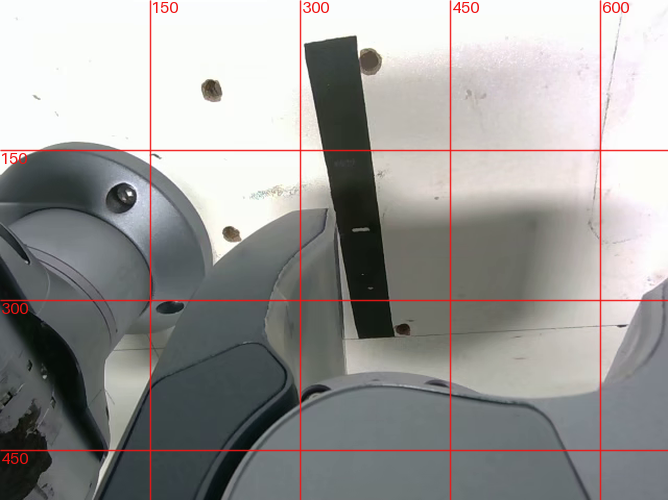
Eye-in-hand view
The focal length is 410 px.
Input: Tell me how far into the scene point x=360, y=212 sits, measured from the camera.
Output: Roughly 7.4 inches
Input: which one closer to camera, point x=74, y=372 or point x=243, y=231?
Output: Point x=74, y=372
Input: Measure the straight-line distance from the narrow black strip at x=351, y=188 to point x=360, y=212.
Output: Roughly 0.5 inches
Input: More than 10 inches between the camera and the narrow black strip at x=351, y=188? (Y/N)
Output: N
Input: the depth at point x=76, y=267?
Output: Roughly 6.3 inches
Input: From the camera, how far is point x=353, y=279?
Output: Roughly 8.2 inches
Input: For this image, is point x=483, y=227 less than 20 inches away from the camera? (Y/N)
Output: Y
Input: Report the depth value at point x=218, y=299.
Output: Roughly 3.5 inches
